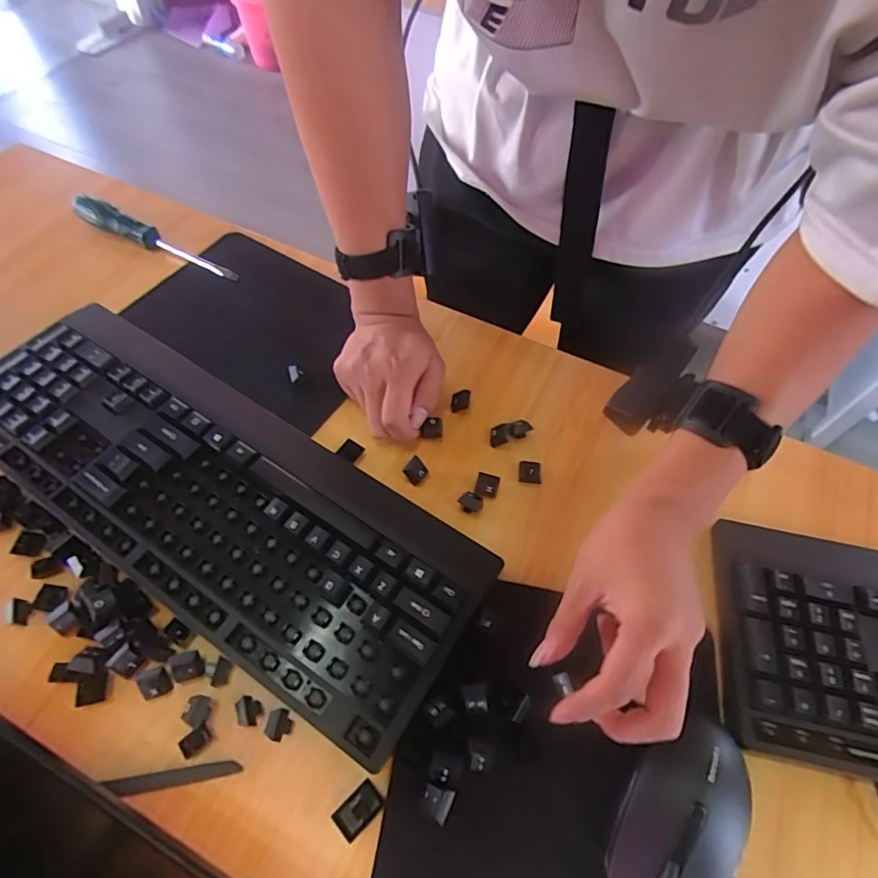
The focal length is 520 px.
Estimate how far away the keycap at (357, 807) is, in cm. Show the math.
Opposite edges: (378, 790), (339, 831)
Real size across the line of sight ≈ 3.3 cm
Size in the image = √((378 − 339)² + (831 − 790)²) = 57 px
Distance from the camera = focal length × real size / size in the image = 520 × 3.3 / 57 = 30.1 cm
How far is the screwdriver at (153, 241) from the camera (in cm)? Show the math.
Opposite edges: (72, 204), (238, 276)
Real size across the line of sight ≈ 18.8 cm
Size in the image = √((238 − 72)² + (276 − 204)²) = 181 px
Distance from the camera = focal length × real size / size in the image = 520 × 18.8 / 181 = 54.0 cm
